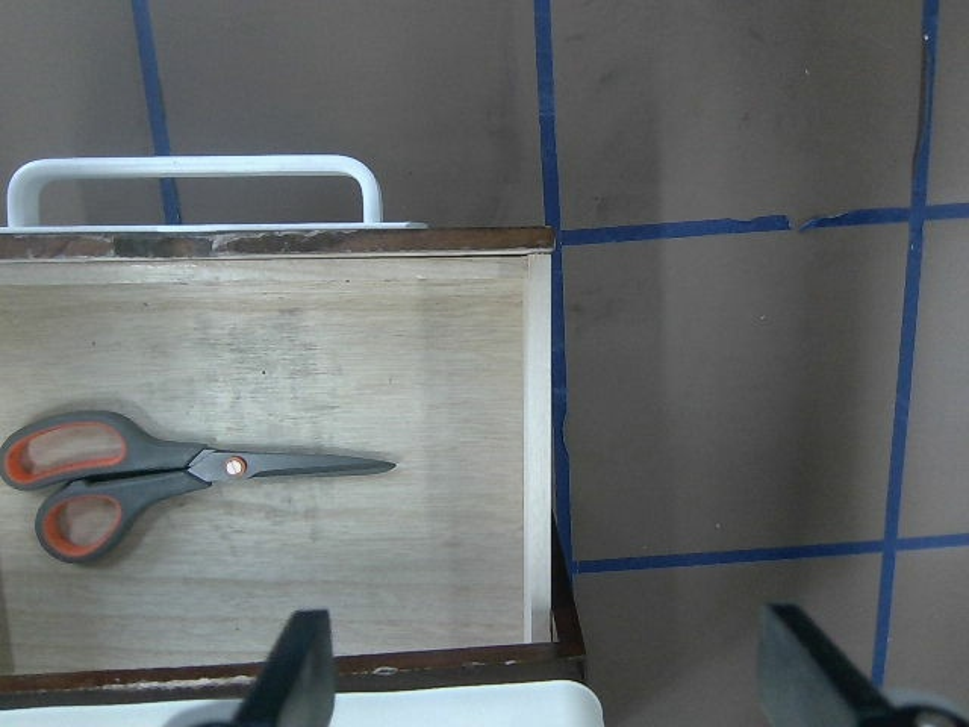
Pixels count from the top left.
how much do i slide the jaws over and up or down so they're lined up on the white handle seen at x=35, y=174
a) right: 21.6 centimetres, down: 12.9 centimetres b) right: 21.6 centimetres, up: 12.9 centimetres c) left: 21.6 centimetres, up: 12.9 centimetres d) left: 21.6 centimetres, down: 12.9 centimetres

c

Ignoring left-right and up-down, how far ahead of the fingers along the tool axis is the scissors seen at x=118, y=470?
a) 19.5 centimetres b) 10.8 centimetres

a

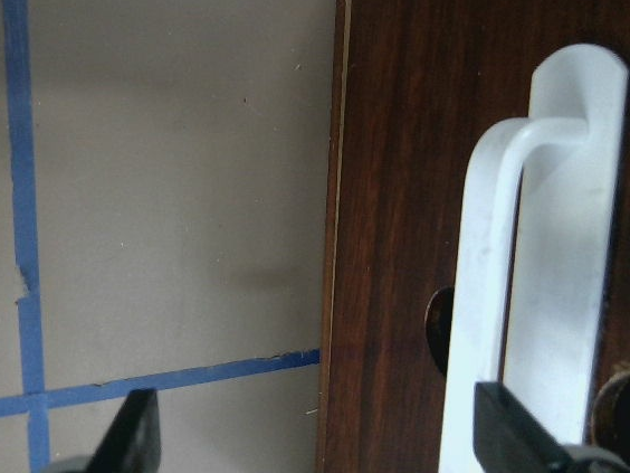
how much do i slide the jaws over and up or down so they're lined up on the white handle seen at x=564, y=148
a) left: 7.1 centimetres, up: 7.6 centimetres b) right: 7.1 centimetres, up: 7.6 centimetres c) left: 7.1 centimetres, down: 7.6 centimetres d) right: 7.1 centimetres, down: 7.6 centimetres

b

